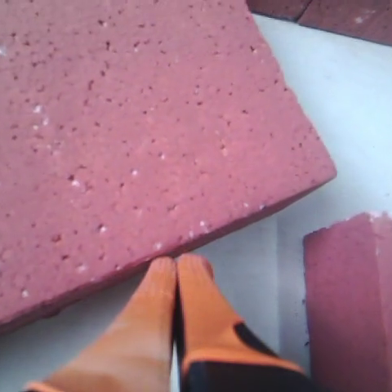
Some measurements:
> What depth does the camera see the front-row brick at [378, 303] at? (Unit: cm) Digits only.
13.3
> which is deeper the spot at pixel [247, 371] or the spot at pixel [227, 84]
spot at pixel [227, 84]
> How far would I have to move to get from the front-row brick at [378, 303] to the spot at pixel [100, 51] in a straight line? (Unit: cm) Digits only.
12.3
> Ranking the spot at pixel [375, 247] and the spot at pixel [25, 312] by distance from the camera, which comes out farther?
spot at pixel [375, 247]
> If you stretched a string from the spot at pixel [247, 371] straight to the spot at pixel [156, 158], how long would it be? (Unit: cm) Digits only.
7.8
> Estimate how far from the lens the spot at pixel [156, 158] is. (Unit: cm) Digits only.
12.9
